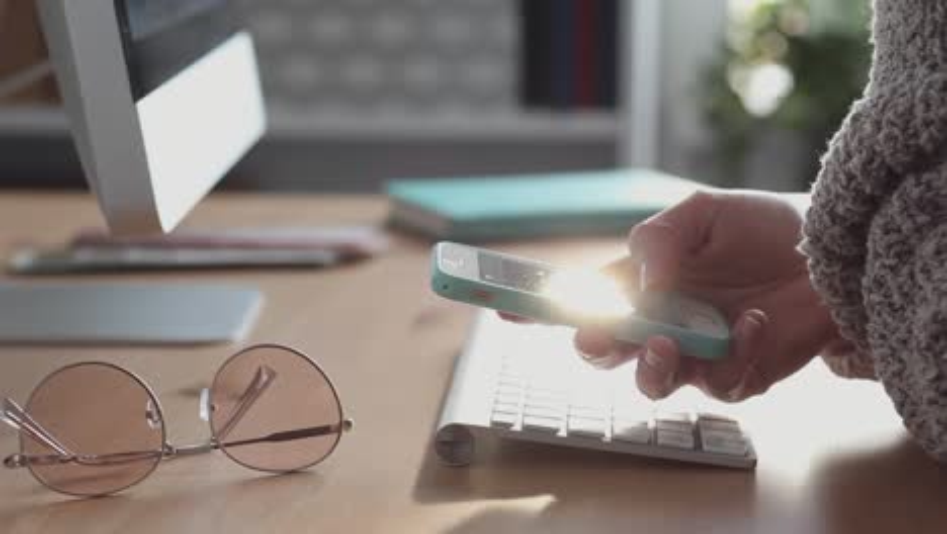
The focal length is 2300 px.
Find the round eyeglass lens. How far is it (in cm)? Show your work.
Position in the image: (94, 429)
Edge pixels: (21, 439), (162, 421)
Apparent size = √((162 − 21)² + (439 − 421)²) = 142 px
Physical size ≈ 5.6 cm
Depth = focal length × physical size ÷ apparent size = 2300 × 5.6 ÷ 142 = 90.7 cm
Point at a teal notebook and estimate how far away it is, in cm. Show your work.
Position in the image: (535, 203)
Edge pixels: (393, 211), (697, 187)
Apparent size = √((697 − 393)² + (211 − 187)²) = 305 px
Physical size ≈ 18.1 cm
Depth = focal length × physical size ÷ apparent size = 2300 × 18.1 ÷ 305 = 136.5 cm
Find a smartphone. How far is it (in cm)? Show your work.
Position in the image: (575, 300)
Edge pixels: (432, 263), (729, 336)
Apparent size = √((729 − 432)² + (336 − 263)²) = 306 px
Physical size ≈ 12.4 cm
Depth = focal length × physical size ÷ apparent size = 2300 × 12.4 ÷ 306 = 93.2 cm
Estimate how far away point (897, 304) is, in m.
0.89
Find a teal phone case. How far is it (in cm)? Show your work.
Position in the image: (559, 318)
Edge pixels: (432, 284), (729, 338)
Apparent size = √((729 − 432)² + (338 − 284)²) = 302 px
Physical size ≈ 12.1 cm
Depth = focal length × physical size ÷ apparent size = 2300 × 12.1 ÷ 302 = 92.2 cm
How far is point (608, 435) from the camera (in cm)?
92.6
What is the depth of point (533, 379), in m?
0.98
